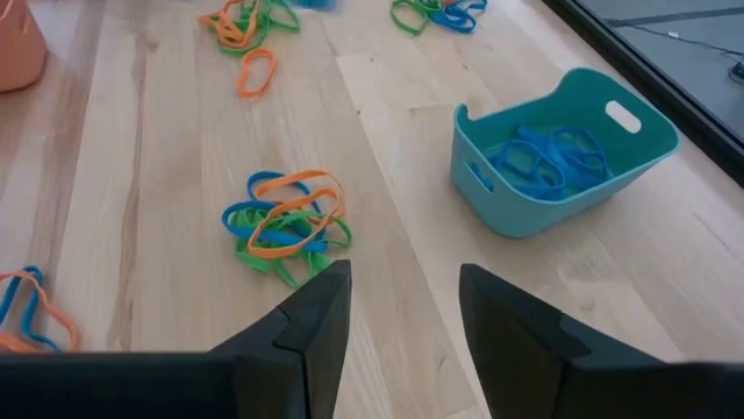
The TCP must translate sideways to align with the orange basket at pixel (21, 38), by 0.318 m left.
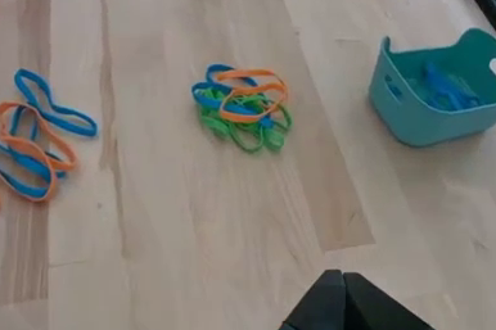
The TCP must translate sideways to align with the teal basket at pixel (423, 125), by 0.093 m right.
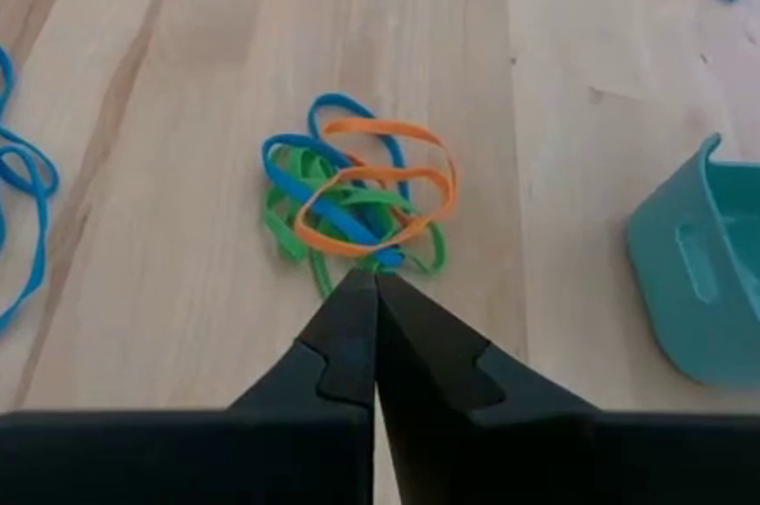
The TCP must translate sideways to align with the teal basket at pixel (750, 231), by 0.208 m right.
